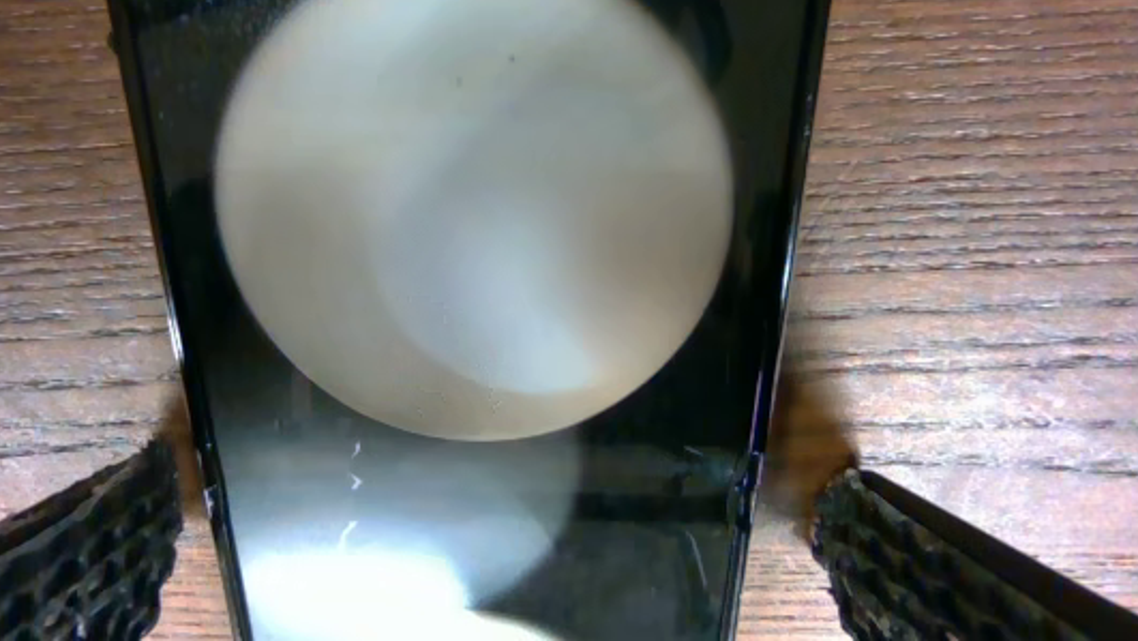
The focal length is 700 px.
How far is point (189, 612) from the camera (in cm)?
10.6
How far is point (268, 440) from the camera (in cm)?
9.4
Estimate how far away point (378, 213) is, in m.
0.083
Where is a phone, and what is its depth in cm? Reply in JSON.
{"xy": [569, 532], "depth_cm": 9.8}
